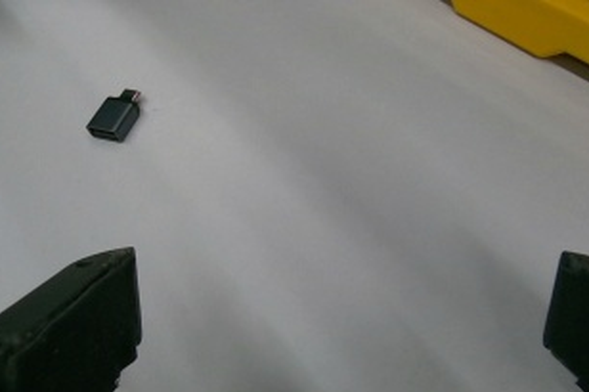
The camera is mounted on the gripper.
[INFO] the adapter seen at (x=115, y=119) depth value: 17 cm
